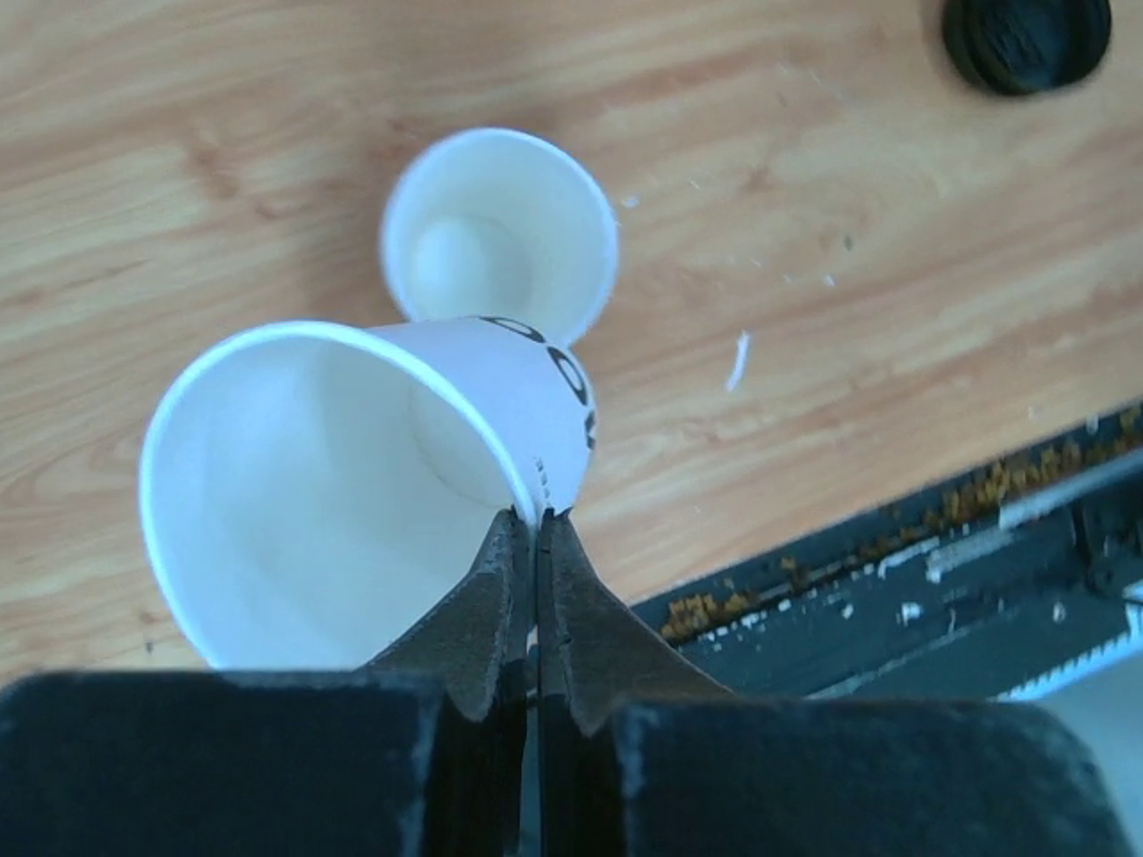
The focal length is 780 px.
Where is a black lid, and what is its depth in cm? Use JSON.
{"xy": [1026, 45], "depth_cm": 43.4}
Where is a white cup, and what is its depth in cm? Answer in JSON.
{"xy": [499, 227], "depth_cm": 38.1}
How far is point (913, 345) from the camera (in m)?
0.458
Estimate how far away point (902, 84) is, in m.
0.440
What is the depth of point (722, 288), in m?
0.429
